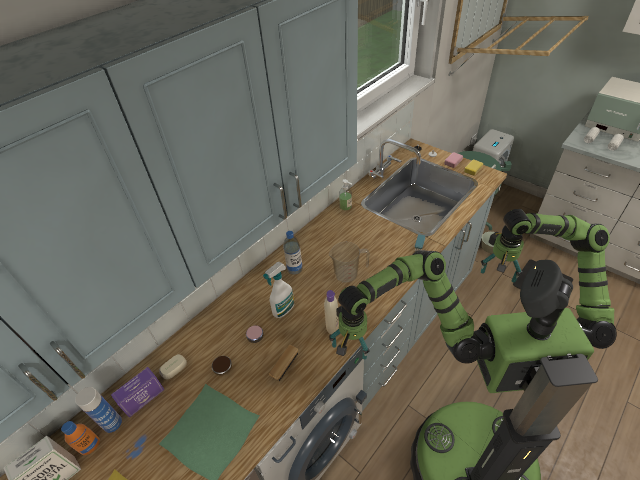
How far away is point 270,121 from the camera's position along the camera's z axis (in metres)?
1.196

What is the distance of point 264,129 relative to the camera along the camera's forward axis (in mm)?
1191

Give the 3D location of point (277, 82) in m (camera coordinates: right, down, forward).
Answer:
(-0.113, -0.420, 1.151)

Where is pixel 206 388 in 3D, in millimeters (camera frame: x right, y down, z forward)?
(-408, 534, 1554)

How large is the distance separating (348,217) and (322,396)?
2.926 feet

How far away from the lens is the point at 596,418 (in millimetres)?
2280

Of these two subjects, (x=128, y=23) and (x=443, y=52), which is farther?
(x=443, y=52)

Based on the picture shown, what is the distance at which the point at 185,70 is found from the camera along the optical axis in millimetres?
927

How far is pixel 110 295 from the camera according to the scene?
103.5 cm

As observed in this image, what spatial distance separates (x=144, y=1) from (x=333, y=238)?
1253 millimetres

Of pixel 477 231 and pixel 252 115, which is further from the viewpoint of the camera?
pixel 477 231

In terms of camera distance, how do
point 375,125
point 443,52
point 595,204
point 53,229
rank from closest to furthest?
point 53,229 → point 375,125 → point 443,52 → point 595,204

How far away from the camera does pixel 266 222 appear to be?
54.48 inches

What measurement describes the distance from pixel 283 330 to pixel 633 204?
2228 millimetres

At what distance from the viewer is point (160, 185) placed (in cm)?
100.7

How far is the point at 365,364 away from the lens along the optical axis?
1.945m

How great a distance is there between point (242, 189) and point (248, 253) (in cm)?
69.1

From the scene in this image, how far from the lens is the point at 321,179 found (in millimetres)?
1521

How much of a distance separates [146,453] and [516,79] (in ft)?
10.546

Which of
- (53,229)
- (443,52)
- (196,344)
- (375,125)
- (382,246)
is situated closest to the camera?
(53,229)

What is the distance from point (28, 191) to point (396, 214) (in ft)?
6.199

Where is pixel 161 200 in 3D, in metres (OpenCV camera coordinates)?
(-0.377, -0.094, 1.028)
